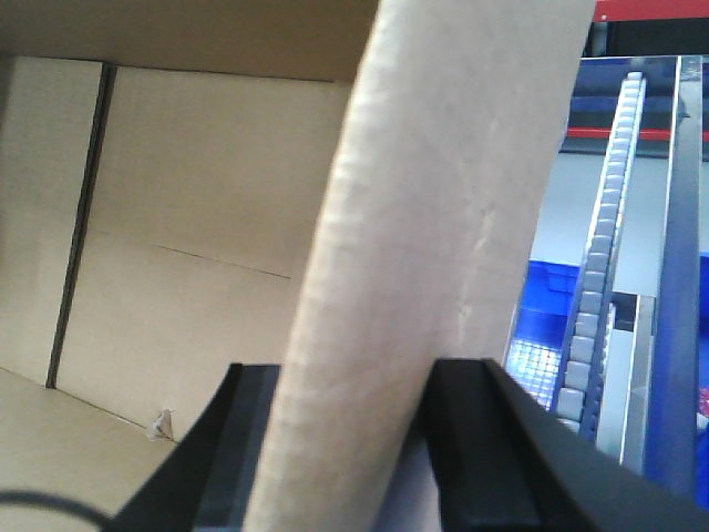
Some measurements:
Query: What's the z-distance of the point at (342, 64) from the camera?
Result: The point at (342, 64) sits about 321 millimeters away.
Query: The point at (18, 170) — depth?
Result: Somewhere near 465 millimeters.
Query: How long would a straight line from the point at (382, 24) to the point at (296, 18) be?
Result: Looks like 217 millimeters.
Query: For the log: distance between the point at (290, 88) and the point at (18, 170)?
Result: 265 millimeters
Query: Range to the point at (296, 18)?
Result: It's roughly 269 millimeters from the lens.
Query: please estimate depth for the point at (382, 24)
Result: Somewhere near 71 millimeters.
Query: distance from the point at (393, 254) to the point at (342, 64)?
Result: Straight line: 269 millimeters.
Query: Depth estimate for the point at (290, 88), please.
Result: It's 361 millimeters away.
